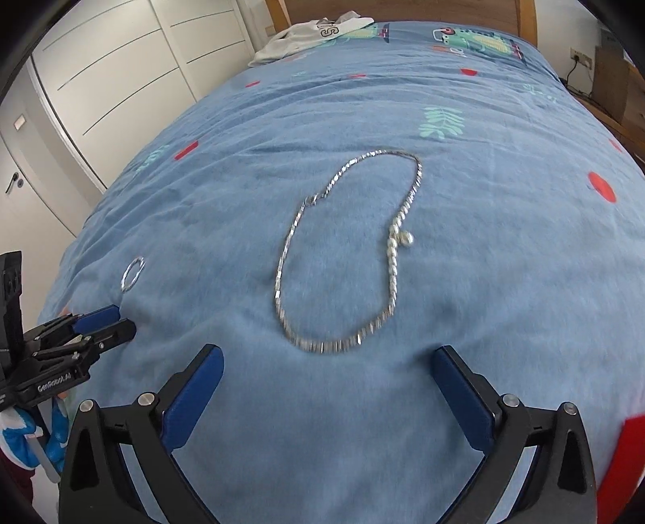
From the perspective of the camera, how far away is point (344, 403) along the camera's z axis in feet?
0.318

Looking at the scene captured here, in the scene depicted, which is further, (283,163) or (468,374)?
(283,163)

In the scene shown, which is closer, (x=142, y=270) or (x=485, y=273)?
(x=485, y=273)

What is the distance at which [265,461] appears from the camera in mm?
89

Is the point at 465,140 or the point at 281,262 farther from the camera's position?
the point at 465,140

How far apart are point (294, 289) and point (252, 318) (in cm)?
2.8

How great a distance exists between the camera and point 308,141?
214mm

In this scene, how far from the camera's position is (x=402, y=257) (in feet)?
0.421

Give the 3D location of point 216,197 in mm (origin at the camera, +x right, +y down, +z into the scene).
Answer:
(-100, -69, 198)

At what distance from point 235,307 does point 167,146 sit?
46.2 centimetres

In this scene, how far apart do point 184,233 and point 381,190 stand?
6.41 inches

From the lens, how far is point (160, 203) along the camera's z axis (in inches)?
9.01

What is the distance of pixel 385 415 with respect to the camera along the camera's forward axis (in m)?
0.090

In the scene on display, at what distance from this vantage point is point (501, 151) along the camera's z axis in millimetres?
166

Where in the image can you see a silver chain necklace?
(343, 258)

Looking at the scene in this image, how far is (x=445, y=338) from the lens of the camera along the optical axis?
10.2cm

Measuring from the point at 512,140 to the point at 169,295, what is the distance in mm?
344

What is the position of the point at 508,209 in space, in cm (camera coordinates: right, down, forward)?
(12.1, -4.4, 13.1)
